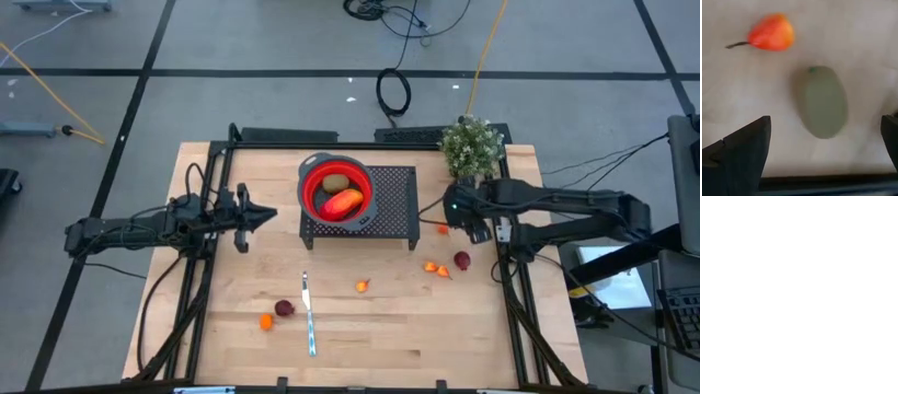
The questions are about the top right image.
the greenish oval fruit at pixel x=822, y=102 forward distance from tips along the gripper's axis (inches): 2.3
